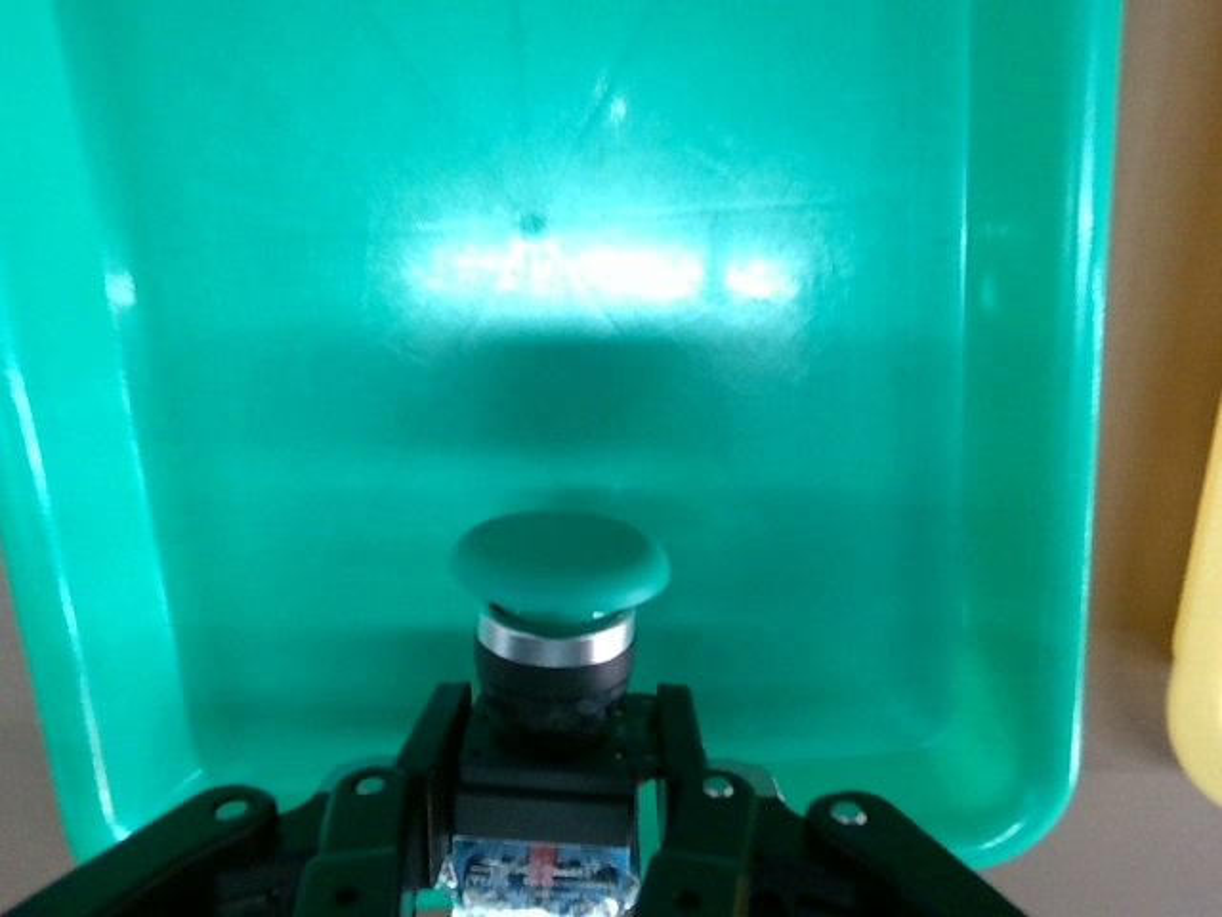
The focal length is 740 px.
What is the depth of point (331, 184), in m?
0.177
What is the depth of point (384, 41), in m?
0.172
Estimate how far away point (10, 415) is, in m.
0.163
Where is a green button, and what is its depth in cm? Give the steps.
Pixel: (554, 568)
Edge pixels: (453, 568), (667, 568)
Apparent span = 667 − 453 = 214 px
True span ≈ 3.9 cm
Depth = focal length × true span ÷ apparent span = 740 × 3.9 ÷ 214 = 13.5 cm
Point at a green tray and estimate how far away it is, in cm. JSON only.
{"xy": [371, 277], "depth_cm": 18.1}
